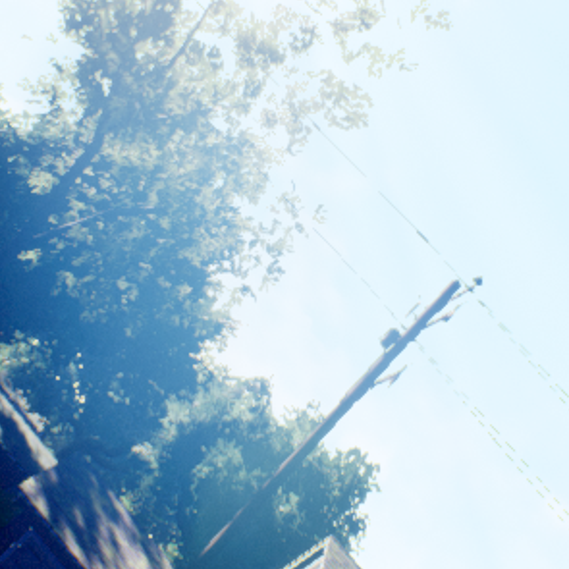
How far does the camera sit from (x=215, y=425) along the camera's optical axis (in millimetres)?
62076

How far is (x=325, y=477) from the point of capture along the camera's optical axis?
202 feet

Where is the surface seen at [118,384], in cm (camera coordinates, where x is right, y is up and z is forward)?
(-1418, -824, 5512)

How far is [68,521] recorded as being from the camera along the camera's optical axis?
21.1 metres

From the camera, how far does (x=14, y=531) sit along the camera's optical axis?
68.2 feet

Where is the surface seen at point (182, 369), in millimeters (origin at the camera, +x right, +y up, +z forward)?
(-8317, -6626, 52440)

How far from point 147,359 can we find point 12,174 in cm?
1923

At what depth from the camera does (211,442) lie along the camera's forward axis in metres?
62.7

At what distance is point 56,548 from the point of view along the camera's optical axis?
826 inches

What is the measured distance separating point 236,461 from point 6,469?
17813 millimetres

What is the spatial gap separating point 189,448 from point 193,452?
177 cm

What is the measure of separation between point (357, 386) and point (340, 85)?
8532 millimetres

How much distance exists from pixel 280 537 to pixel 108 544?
114 feet

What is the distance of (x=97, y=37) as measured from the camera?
1890 centimetres

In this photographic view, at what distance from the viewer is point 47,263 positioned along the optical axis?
1724 inches

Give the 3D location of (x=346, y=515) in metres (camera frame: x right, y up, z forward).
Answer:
(6.56, -23.33, 66.49)

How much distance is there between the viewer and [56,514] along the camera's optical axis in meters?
20.8
